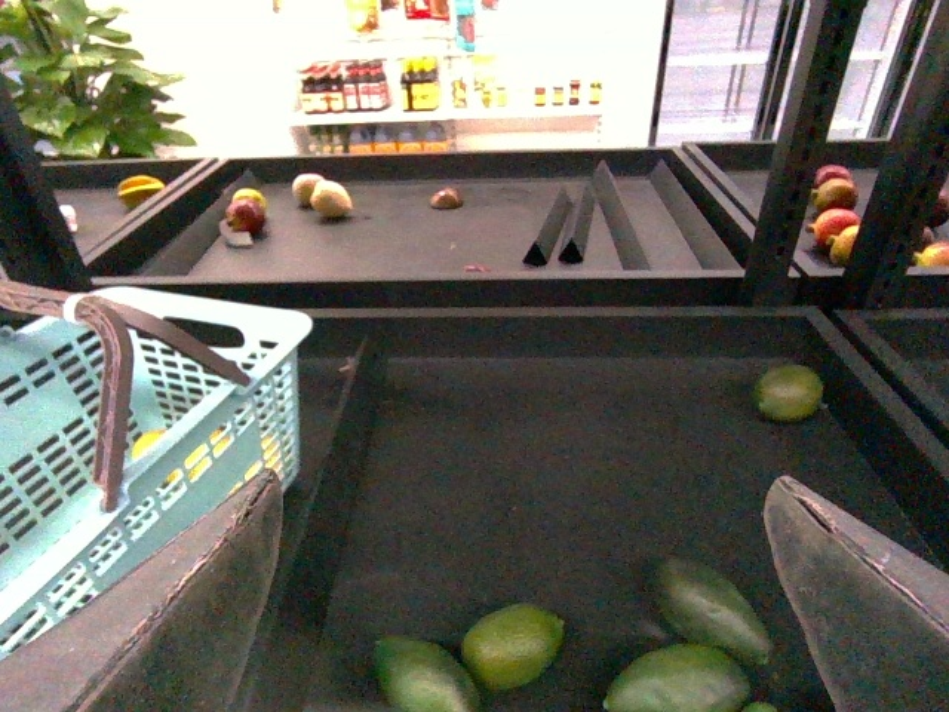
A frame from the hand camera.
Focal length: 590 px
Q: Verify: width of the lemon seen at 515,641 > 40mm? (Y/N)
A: Y
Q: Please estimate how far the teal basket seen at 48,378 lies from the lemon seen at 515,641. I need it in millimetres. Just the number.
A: 526
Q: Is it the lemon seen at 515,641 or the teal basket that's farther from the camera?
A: teal basket
